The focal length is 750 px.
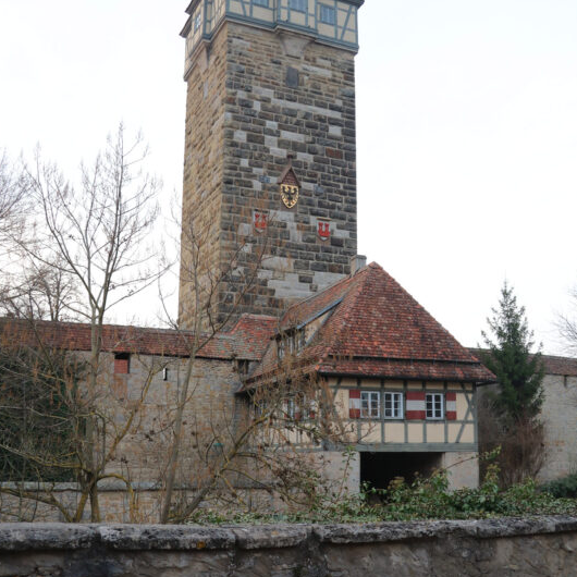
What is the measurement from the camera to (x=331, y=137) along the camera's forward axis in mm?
22912

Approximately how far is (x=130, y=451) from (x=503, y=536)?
41.9 ft

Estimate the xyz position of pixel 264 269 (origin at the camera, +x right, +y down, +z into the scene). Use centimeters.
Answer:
(-66, -52, 2033)

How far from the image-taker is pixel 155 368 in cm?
1052

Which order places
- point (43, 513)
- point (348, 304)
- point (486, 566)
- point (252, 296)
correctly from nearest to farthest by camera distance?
point (486, 566), point (43, 513), point (348, 304), point (252, 296)

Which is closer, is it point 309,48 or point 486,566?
point 486,566

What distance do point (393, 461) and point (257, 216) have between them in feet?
25.5

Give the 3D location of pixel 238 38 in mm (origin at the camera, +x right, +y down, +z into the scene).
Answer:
(-1458, -7352, 22076)

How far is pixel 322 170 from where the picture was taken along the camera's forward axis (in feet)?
73.8

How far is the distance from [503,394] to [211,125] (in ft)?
37.8

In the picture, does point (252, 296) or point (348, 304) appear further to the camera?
point (252, 296)

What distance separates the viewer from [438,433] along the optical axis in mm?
15791

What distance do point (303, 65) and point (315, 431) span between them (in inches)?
638

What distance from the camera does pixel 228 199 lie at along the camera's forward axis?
2095cm

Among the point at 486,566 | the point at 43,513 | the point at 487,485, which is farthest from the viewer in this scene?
the point at 43,513

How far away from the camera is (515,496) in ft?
22.5

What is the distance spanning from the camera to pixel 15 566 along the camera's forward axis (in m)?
2.88

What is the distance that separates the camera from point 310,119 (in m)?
22.7

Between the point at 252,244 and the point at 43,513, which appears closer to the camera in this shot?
the point at 43,513

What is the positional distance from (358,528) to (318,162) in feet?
63.9

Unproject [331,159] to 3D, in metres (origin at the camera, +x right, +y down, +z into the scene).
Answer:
(1.30, -3.91, 22.72)

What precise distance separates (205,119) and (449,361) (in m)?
11.4

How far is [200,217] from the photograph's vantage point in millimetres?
22429
